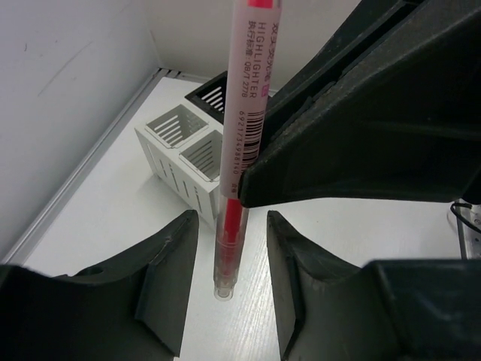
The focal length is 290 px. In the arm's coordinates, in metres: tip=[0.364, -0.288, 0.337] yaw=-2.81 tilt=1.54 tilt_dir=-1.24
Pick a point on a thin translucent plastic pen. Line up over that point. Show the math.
Thin translucent plastic pen: at (256, 16)
Spot straight below the gripper: (248, 337)
Error right in the image ≈ 0.012 m
Error up in the image ≈ -0.016 m (measured parallel to the ground, though from here the point appears above the landing spot)
Image right, in the arm's axes = (cos(yaw), sin(yaw)) = (cos(-2.81), sin(-2.81)) = (-0.946, -0.326)
Image up, in the arm's axes = (-sin(yaw), cos(yaw)) = (0.326, -0.946)
Move = error right × image right + error up × image up = 0.012 × (-0.946, -0.326) + (-0.016) × (0.326, -0.946) = (-0.017, 0.011) m
Target = tip + move = (0.364, -0.288) + (-0.017, 0.011) = (0.347, -0.277) m
Length of the move = √((-0.017)² + 0.011²) = 0.02025 m
Already lined up (within 0.02 m)? 0.02025 ≥ 0.02, so no
